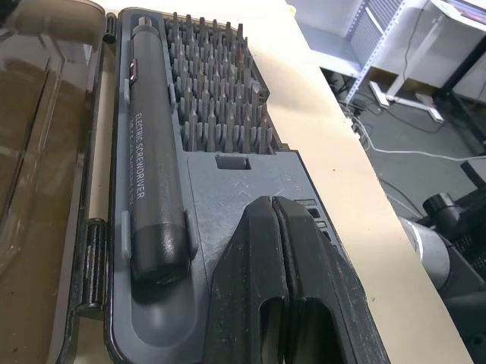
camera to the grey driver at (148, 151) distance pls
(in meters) 0.102 meters
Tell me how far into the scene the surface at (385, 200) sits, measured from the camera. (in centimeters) 16.3 centimeters
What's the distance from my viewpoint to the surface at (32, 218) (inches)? 3.9 inches
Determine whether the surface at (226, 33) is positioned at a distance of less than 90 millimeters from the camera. no
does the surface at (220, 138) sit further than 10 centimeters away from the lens yes
